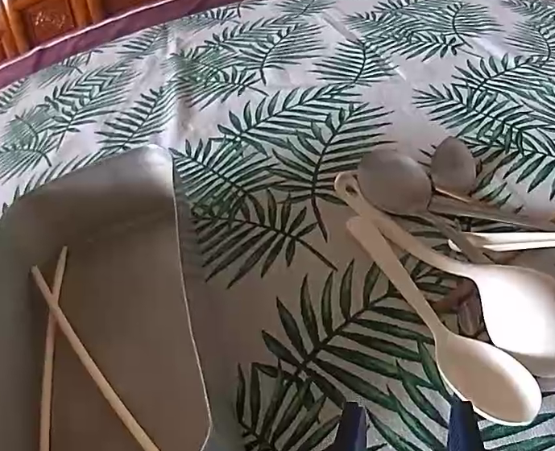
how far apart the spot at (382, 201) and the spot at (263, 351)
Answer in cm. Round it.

Straight line: 11 cm.

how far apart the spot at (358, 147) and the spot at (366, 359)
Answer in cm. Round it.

Straight line: 17 cm.

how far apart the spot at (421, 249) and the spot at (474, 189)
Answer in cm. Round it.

Straight line: 7 cm.

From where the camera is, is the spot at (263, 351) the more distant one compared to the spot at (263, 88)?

Nope

